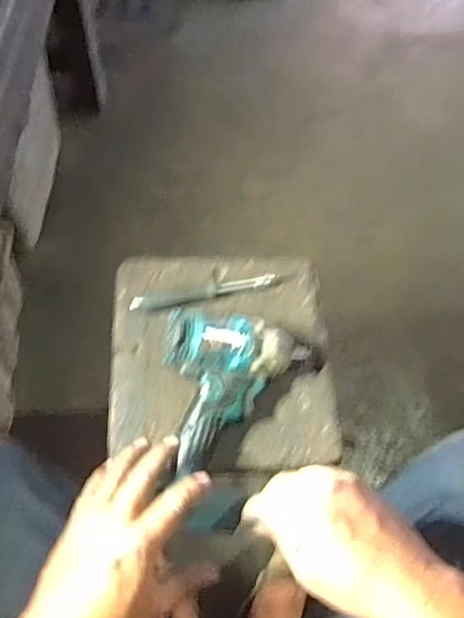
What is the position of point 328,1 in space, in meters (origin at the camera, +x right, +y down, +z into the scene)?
(0.296, -0.974, 1.709)

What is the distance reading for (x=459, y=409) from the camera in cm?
109.3

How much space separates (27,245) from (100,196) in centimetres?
21.7

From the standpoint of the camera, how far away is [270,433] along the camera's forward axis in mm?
543

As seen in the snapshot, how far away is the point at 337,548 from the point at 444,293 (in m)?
0.897

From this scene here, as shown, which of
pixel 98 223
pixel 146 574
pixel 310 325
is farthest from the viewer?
pixel 98 223

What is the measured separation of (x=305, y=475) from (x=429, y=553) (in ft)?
0.325

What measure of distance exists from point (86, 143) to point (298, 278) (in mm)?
886

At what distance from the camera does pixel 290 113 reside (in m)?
1.436

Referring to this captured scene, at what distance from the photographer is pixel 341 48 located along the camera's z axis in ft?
5.224

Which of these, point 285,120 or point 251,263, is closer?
point 251,263

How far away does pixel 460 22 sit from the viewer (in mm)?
1688

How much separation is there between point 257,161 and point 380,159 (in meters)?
0.305

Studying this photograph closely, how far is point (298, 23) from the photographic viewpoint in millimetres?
1639

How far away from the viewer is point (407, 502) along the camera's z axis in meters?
0.541

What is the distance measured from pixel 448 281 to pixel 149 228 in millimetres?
670

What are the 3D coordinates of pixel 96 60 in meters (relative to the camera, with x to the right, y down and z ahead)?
(-0.331, -0.599, 1.270)

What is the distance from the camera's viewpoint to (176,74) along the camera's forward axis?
1.417 meters

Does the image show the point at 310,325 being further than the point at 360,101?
No

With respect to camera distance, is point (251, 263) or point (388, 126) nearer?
point (251, 263)

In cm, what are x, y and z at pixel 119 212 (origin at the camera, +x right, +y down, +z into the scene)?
(-26.8, -22.5, 123.0)

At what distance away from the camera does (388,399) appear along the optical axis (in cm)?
106.0

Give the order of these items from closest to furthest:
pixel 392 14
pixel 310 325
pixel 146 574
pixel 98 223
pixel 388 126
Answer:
pixel 146 574 < pixel 310 325 < pixel 98 223 < pixel 388 126 < pixel 392 14
